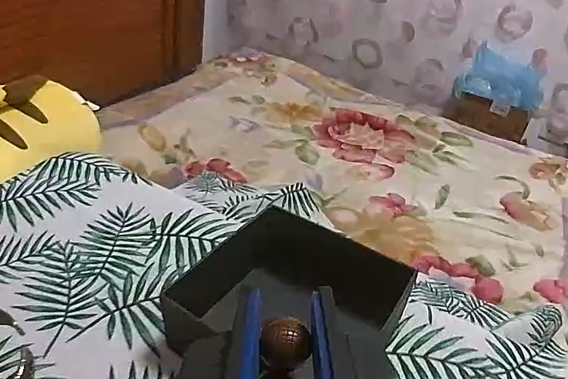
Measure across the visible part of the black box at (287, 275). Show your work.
Actual size ~ 16.6 cm
Edge pixels: (171, 283), (410, 268)
Size in pixels = sqrt((410 - 171)**2 + (283 - 268)**2) = 239 px
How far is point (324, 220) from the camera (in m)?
0.892
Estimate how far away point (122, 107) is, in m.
1.129
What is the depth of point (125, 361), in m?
0.302
